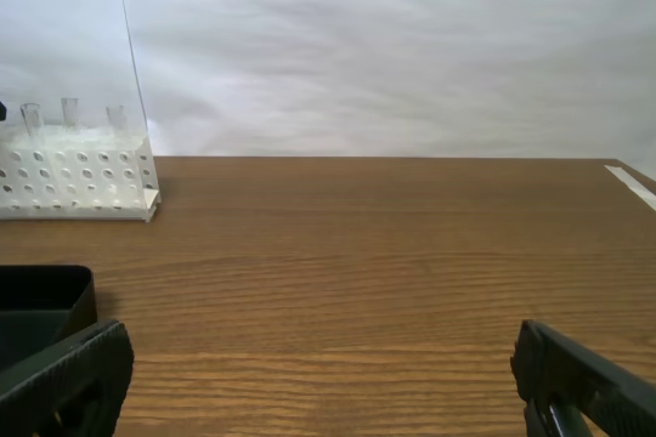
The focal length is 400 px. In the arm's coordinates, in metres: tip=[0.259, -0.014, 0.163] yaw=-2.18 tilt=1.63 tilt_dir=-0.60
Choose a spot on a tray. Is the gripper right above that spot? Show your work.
Tray: pixel (7, 302)
Where the gripper would land: below the picture
Offset right in the picture ≈ -0.265 m
Offset up in the picture ≈ 0.155 m
Picture right, in the arm's axes = (cos(yaw), sin(yaw)) = (cos(-2.18), sin(-2.18)) = (-0.572, -0.820)
Picture up, in the arm's axes = (-sin(yaw), cos(yaw)) = (0.820, -0.572)
Move = offset right × picture right + offset up × picture up = -0.265 × (-0.572, -0.820) + 0.155 × (0.820, -0.572) = (0.279, 0.129) m
Goal = tip + move = (0.259, -0.014) + (0.279, 0.129) = (0.538, 0.115) m
Distance to move = √(0.279² + 0.129²) = 0.307 m
Lined up (within 0.02 m)? 0.307 ≥ 0.02, so no
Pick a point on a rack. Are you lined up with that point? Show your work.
Rack: pixel (62, 179)
Where the gripper would land: below the picture
Offset right in the picture ≈ -0.298 m
Offset up in the picture ≈ 0.296 m
Picture right, in the arm's axes = (cos(yaw), sin(yaw)) = (cos(-2.18), sin(-2.18)) = (-0.572, -0.820)
Picture up, in the arm's axes = (-sin(yaw), cos(yaw)) = (0.820, -0.572)
Move = offset right × picture right + offset up × picture up = -0.298 × (-0.572, -0.820) + 0.296 × (0.820, -0.572) = (0.413, 0.075) m
Goal = tip + move = (0.259, -0.014) + (0.413, 0.075) = (0.672, 0.061) m
Distance to move = √(0.413² + 0.075²) = 0.420 m
Lined up (within 0.02 m)? 0.420 ≥ 0.02, so no
